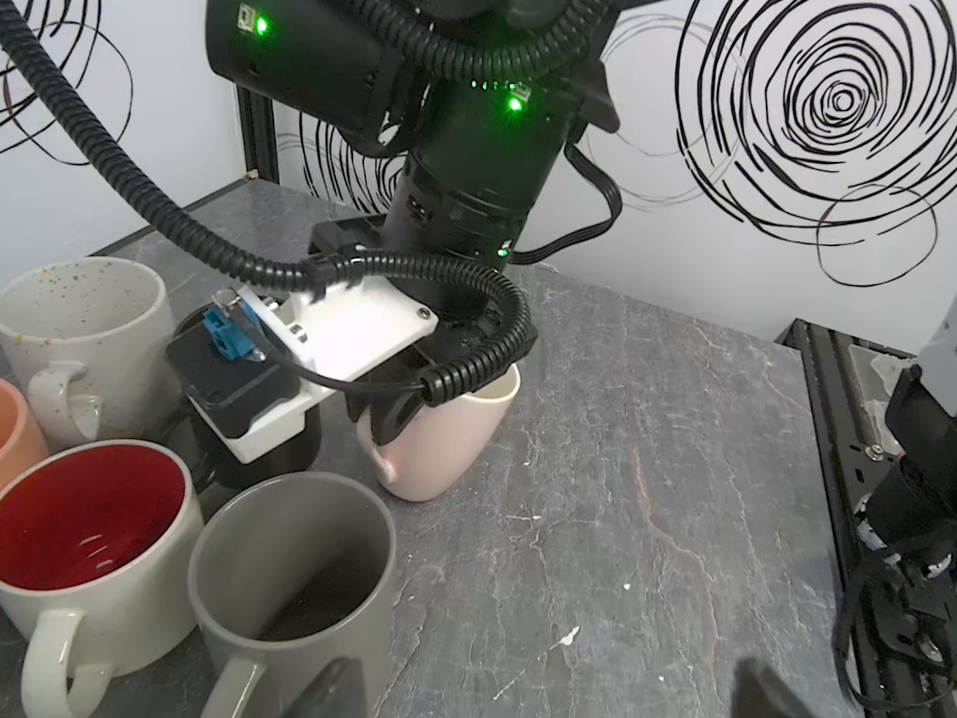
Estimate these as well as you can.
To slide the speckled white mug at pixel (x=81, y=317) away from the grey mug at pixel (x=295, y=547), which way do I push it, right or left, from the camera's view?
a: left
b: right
a

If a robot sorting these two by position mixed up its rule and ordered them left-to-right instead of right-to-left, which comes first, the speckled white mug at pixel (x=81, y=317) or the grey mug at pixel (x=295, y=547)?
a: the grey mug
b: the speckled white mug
b

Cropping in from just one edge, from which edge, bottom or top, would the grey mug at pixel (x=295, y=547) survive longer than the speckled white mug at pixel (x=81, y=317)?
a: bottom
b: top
b

